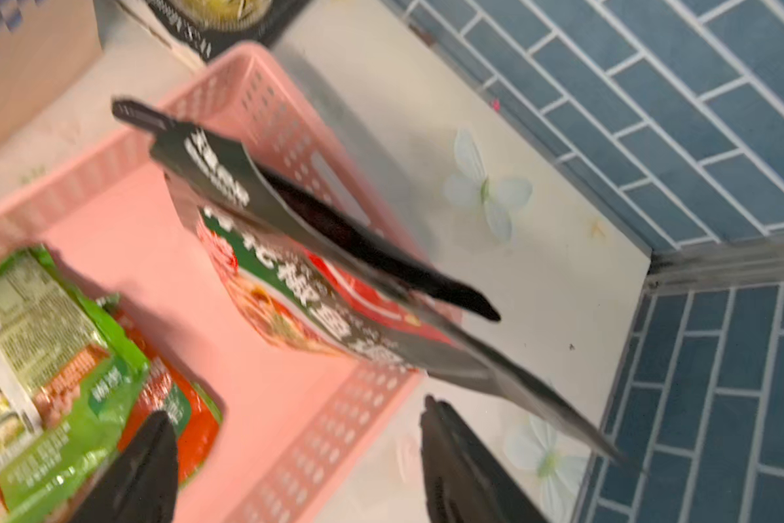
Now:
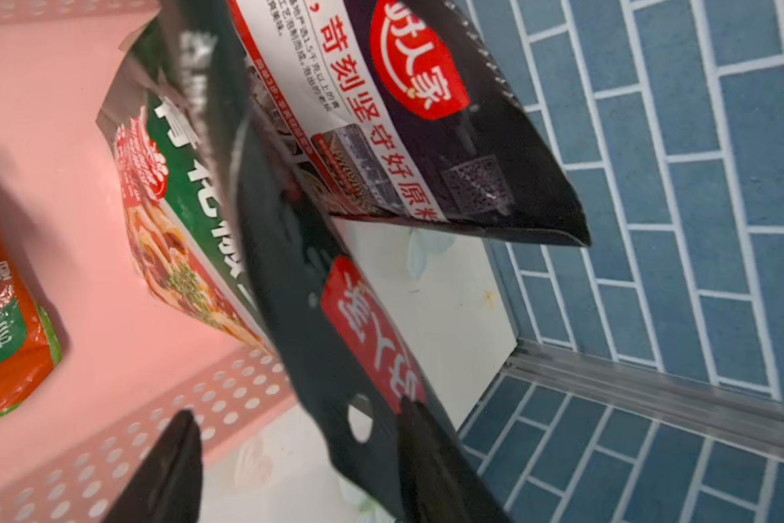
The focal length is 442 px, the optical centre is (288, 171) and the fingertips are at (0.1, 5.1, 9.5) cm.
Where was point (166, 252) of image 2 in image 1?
[258, 307]
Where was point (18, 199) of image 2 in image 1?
[150, 309]
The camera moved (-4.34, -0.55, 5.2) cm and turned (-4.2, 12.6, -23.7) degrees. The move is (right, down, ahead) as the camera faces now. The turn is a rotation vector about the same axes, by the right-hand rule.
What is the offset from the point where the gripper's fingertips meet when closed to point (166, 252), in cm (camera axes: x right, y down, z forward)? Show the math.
In image 1: (258, 307)
Lens distortion: small, but non-square pixels can throw off triangulation
Depth by eye: about 19.9 cm
Right of the camera: about -5.5 cm
Down from the camera: about 3.4 cm
From the fingertips = (right, down, depth) - fingertips = (-5.5, 3.4, 19.9) - (0.1, 5.1, 9.5) = (-5.6, -1.7, 10.4) cm
Between the fingers? no
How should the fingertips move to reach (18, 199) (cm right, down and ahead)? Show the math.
In image 1: (150, 309)
Lens distortion: small, but non-square pixels can throw off triangulation
Depth by eye: about 26.7 cm
Right of the camera: about -16.4 cm
Down from the camera: about 1.5 cm
From the fingertips = (right, down, depth) - fingertips = (-16.4, 1.5, 26.7) - (0.1, 5.1, 9.5) = (-16.5, -3.6, 17.2) cm
Between the fingers? no
